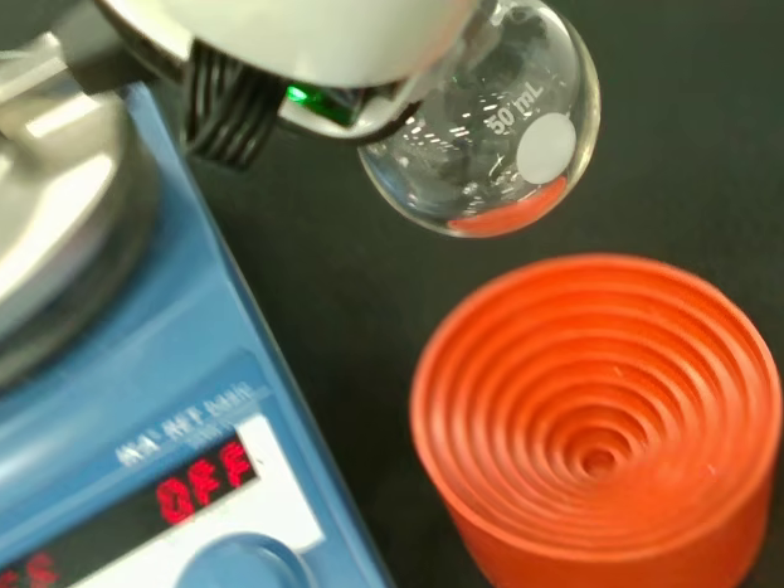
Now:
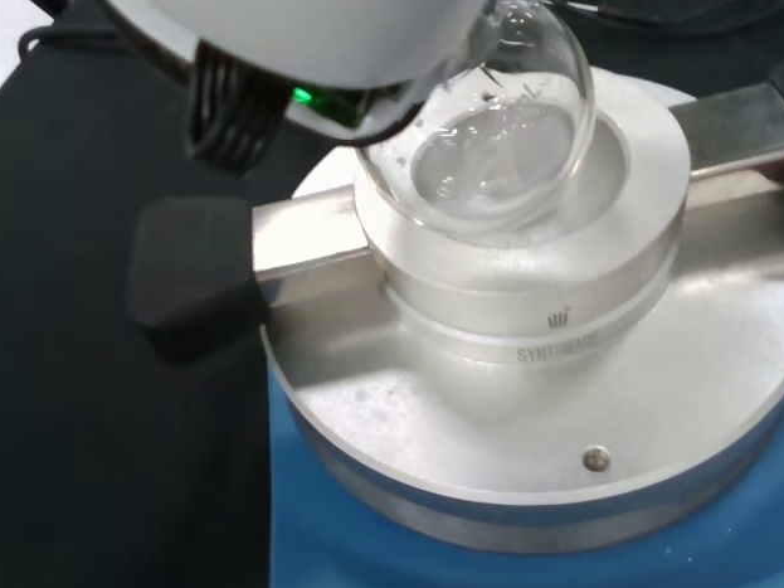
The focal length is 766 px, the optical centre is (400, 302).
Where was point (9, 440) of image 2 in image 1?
out of view
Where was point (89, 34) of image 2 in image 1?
out of view
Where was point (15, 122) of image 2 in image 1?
out of view
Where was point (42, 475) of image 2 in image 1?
out of view
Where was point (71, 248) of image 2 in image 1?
out of view
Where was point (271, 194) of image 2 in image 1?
out of view
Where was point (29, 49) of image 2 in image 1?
out of view
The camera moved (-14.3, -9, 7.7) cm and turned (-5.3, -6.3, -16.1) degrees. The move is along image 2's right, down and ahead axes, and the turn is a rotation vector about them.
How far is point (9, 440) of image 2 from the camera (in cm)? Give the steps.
In image 1: out of view, so can't triangulate
Depth ≈ 29.8 cm
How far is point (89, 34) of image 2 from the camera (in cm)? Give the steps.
In image 1: out of view, so can't triangulate
Depth ≈ 46.0 cm
